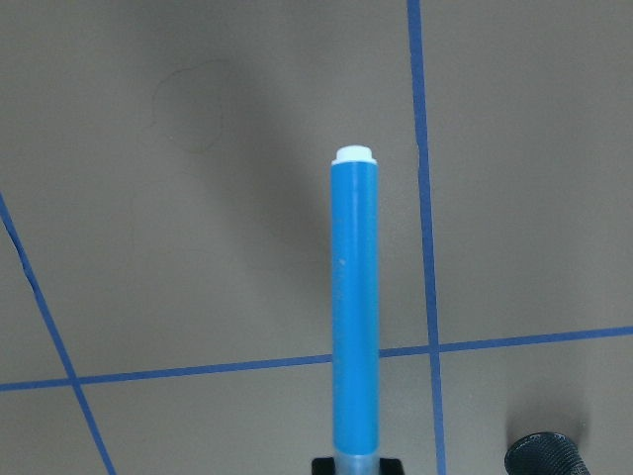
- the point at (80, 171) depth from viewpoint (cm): 42.2
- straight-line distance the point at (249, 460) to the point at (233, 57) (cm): 45.4
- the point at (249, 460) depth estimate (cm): 55.2
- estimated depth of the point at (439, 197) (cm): 41.5
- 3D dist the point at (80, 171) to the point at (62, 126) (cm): 4.2
